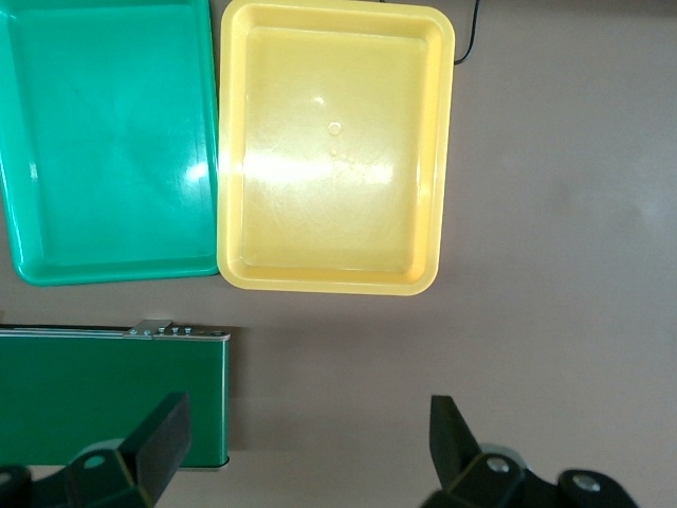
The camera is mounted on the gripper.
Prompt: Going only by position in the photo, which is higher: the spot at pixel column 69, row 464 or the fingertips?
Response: The fingertips are higher in the photo.

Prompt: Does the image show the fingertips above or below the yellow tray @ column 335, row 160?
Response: The fingertips appear below the yellow tray @ column 335, row 160 in the image.

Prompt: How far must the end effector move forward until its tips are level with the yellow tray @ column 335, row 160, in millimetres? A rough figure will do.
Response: Moving straight along its axis, the tool tip reaches the level of the yellow tray after 356 millimetres.

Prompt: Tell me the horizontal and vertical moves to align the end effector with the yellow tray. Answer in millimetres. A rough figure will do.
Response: To point right at the yellow tray, I need to shift 8 millimetres right and 136 millimetres up.

